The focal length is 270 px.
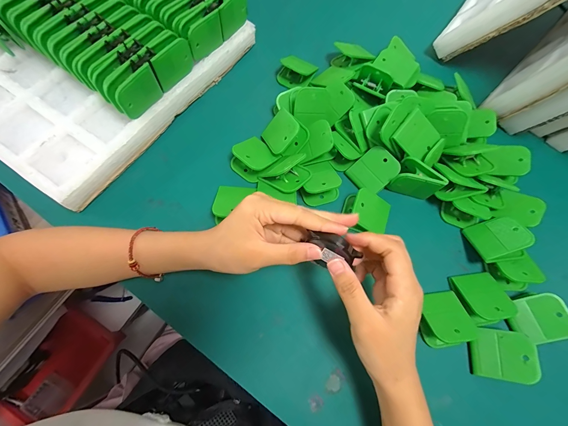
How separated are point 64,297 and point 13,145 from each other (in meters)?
0.218

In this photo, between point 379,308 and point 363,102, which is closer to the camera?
point 379,308

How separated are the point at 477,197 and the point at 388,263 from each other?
0.201m

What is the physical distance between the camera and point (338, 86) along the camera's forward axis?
1.215ft

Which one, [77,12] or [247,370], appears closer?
[247,370]

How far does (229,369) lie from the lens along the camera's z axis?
0.289 metres

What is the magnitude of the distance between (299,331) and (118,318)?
0.520 m

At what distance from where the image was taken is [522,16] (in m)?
0.339

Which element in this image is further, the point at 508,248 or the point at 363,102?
the point at 363,102

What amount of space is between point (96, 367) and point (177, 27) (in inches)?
24.86

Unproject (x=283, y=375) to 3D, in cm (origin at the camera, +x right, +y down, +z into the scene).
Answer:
(-0.1, 17.0, 28.5)

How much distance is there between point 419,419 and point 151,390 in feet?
1.072

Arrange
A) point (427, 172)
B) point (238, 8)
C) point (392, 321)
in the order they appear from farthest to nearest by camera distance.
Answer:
point (238, 8) → point (427, 172) → point (392, 321)

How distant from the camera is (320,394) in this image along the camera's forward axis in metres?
0.272

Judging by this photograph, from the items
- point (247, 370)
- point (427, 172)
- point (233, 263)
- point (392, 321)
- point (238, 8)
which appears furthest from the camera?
point (238, 8)

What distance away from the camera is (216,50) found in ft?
1.248

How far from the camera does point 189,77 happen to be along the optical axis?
1.176ft

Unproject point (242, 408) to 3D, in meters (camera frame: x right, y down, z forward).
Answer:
(-0.055, 0.261, 0.363)

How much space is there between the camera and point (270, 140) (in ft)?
1.149

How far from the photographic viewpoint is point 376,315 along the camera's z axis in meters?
0.209

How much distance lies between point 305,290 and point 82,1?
43.9cm

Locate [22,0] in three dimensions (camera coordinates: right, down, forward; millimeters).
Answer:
(-311, -252, 324)

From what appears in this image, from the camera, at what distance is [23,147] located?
0.314 m
